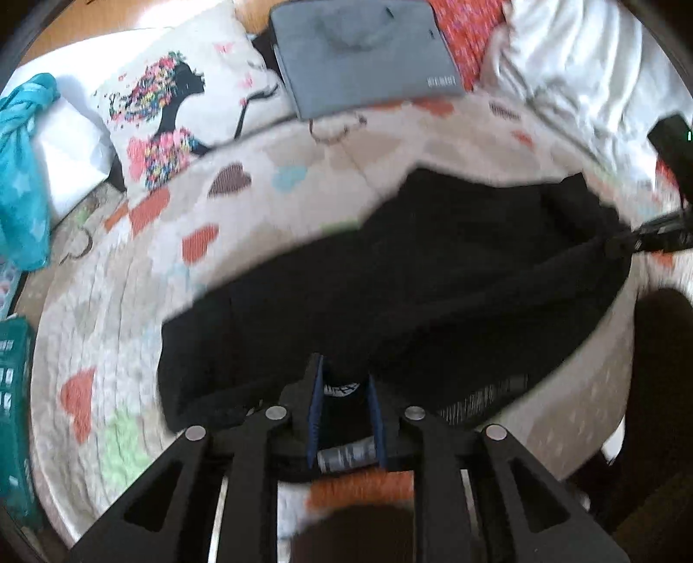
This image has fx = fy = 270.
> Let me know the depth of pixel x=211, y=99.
Approximately 314 millimeters.
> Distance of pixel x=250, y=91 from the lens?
Approximately 336 millimeters.
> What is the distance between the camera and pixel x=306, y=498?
Approximately 135 millimeters.
